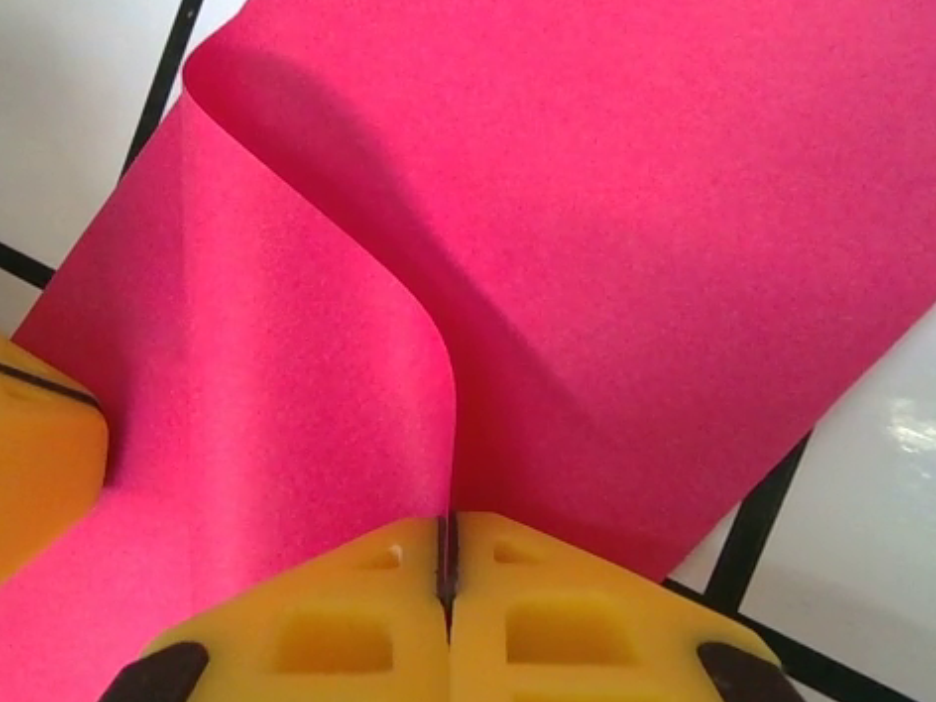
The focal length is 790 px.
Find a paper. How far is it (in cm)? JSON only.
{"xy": [623, 104], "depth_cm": 9.5}
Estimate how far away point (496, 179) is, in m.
0.100
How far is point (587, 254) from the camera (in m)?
0.095
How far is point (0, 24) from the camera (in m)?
0.134
